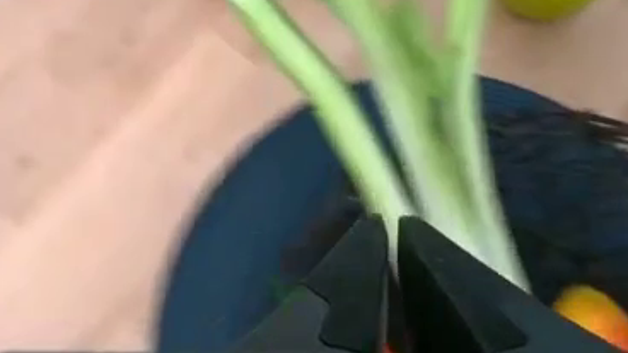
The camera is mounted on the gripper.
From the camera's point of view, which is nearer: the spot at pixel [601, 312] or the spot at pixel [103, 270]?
The spot at pixel [601, 312]
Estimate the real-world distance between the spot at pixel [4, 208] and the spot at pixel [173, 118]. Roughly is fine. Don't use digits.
One hundred thirty-one millimetres
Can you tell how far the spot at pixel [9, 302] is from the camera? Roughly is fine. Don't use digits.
Three hundred eighty-two millimetres
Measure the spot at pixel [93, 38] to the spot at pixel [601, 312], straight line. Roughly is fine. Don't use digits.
Three hundred ninety-two millimetres
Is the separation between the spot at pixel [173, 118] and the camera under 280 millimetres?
No
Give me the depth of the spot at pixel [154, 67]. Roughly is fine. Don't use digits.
Four hundred twelve millimetres
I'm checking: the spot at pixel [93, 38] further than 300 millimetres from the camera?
Yes
